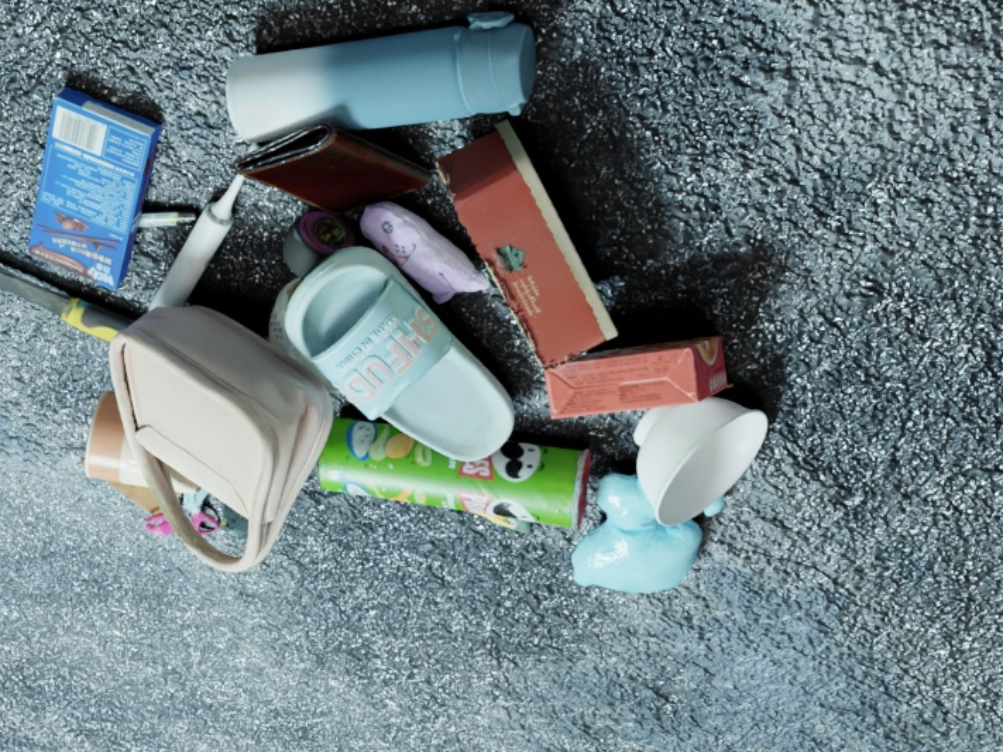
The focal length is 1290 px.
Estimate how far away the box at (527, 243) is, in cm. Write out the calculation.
Edges: (470, 143), (578, 354)
Physical size ≈ 17.4 cm
Apparent size = √((578 − 470)² + (354 − 143)²) = 237 px
Depth = focal length × physical size ÷ apparent size = 1290 × 17.4 ÷ 237 = 94.7 cm
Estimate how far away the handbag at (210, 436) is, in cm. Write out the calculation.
Edges: (110, 344), (296, 499)
Physical size ≈ 20.8 cm
Apparent size = √((296 − 110)² + (499 − 344)²) = 242 px
Depth = focal length × physical size ÷ apparent size = 1290 × 20.8 ÷ 242 = 110.9 cm
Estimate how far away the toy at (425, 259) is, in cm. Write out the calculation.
Edges: (371, 204), (470, 293)
Physical size ≈ 10.4 cm
Apparent size = √((470 − 371)² + (293 − 204)²) = 133 px
Depth = focal length × physical size ÷ apparent size = 1290 × 10.4 ÷ 133 = 100.9 cm
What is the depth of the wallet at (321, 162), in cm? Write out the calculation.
Edges: (235, 163), (430, 176)
Physical size ≈ 14.6 cm
Apparent size = √((430 − 235)² + (176 − 163)²) = 195 px
Depth = focal length × physical size ÷ apparent size = 1290 × 14.6 ÷ 195 = 96.6 cm
